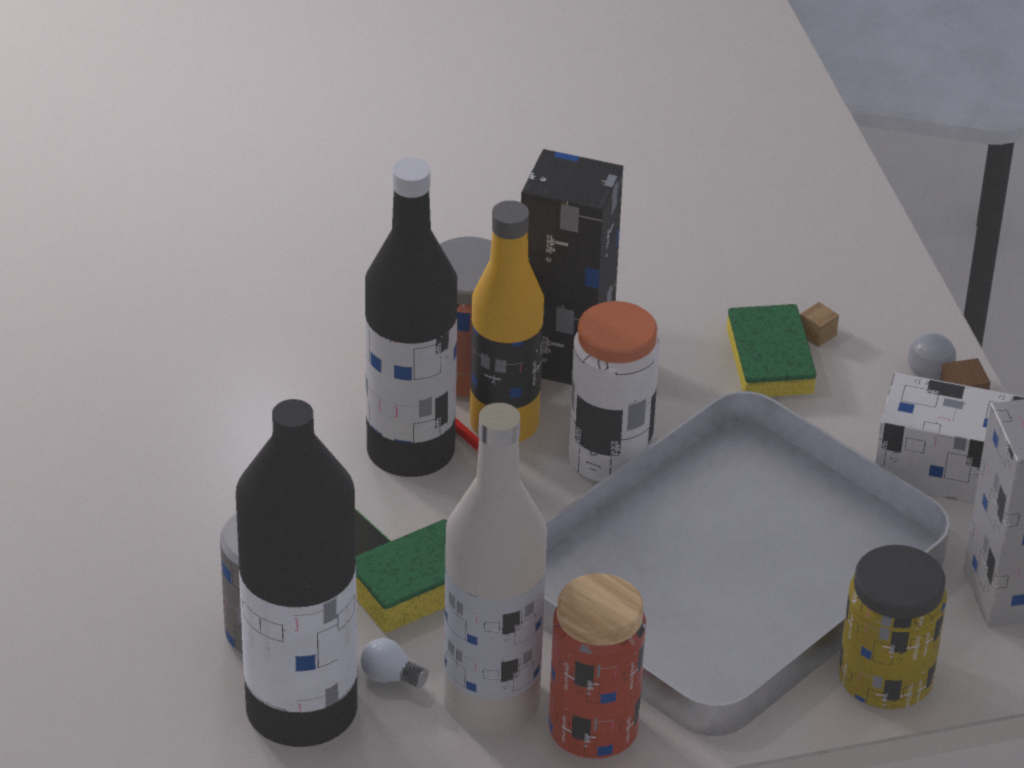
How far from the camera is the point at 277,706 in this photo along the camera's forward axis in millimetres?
2493

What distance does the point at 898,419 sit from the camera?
2.711m

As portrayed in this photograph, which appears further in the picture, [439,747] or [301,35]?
[301,35]

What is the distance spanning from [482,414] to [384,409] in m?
0.353

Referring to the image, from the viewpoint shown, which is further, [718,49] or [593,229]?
[718,49]

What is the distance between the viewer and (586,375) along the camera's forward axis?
267.3 cm

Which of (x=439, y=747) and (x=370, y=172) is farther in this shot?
(x=370, y=172)

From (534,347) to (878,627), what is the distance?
1.339 feet

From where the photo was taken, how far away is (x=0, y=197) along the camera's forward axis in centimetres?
301.7

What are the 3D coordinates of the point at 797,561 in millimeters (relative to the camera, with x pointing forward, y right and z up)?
(2680, 236, -146)

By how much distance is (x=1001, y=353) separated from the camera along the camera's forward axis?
13.508 ft

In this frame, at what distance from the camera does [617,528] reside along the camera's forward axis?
2.704 meters

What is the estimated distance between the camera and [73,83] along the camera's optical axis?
3151 millimetres

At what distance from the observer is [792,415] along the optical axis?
2.768 meters

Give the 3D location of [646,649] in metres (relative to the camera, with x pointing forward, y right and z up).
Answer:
(2.601, 0.108, -0.213)

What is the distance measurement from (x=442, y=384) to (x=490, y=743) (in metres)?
0.328

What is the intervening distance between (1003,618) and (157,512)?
2.308 ft
